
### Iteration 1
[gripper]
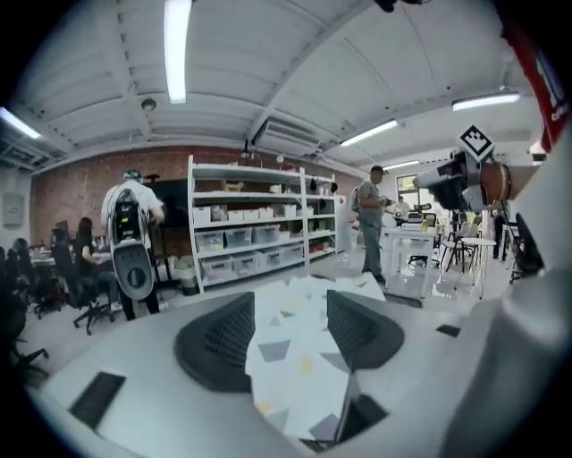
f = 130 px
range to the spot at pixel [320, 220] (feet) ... 10.8
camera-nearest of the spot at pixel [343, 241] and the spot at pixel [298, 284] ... spot at pixel [298, 284]

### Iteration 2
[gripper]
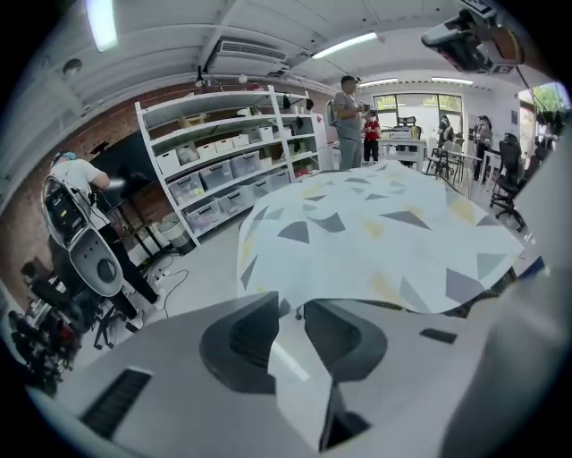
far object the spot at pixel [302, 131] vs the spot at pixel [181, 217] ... spot at pixel [302, 131]

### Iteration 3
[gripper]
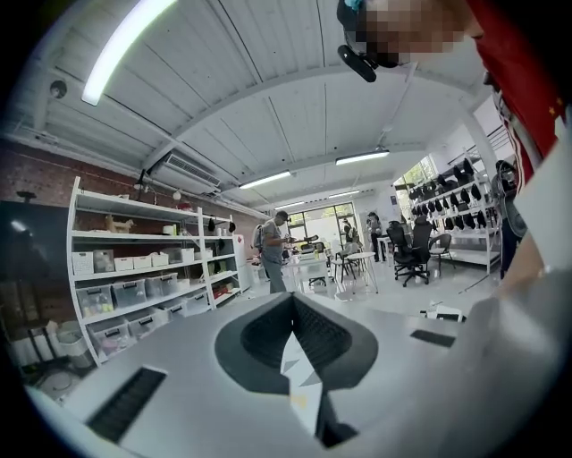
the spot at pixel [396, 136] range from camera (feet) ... 7.0
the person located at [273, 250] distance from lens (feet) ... 6.9
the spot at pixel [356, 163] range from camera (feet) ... 10.5
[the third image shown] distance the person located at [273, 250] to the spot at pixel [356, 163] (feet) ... 10.2
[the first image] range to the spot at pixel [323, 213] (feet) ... 11.1

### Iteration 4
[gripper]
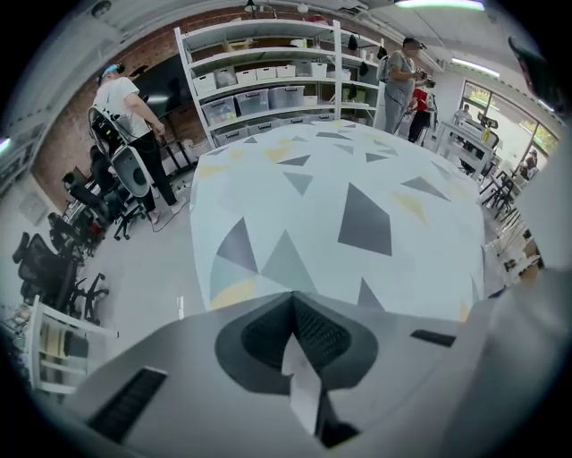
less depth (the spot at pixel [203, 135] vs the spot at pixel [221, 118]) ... spot at pixel [221, 118]
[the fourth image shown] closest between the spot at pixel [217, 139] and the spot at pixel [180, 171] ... spot at pixel [217, 139]
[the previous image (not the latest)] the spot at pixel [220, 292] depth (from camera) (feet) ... 8.3
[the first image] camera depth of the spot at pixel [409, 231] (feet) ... 4.4
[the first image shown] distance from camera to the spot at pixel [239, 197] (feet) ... 7.1
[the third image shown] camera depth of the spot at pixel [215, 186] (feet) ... 9.0
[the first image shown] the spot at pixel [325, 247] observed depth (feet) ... 10.8
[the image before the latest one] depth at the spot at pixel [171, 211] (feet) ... 5.6
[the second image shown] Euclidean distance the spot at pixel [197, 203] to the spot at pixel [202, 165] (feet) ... 1.8
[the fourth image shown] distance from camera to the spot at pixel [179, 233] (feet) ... 3.9
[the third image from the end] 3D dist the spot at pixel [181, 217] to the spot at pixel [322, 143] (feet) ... 10.6
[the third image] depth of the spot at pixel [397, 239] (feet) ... 7.4
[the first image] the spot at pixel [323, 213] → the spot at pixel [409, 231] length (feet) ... 7.1
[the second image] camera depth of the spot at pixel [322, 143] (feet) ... 9.6
